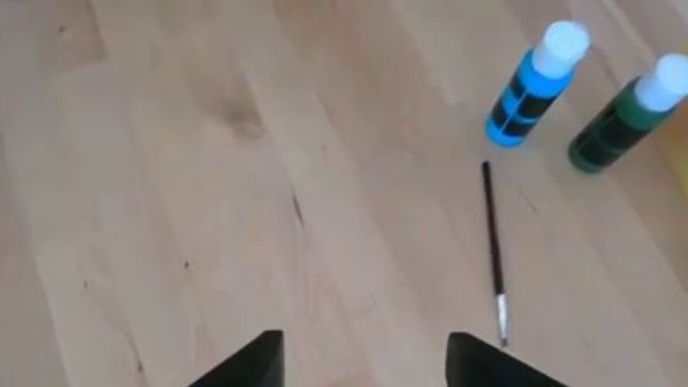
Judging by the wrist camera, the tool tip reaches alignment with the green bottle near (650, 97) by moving up.
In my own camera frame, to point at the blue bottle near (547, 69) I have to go up.
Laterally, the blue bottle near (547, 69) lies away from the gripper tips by 12.8 cm right.
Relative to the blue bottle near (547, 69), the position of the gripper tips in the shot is lower.
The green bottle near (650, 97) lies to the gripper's right.
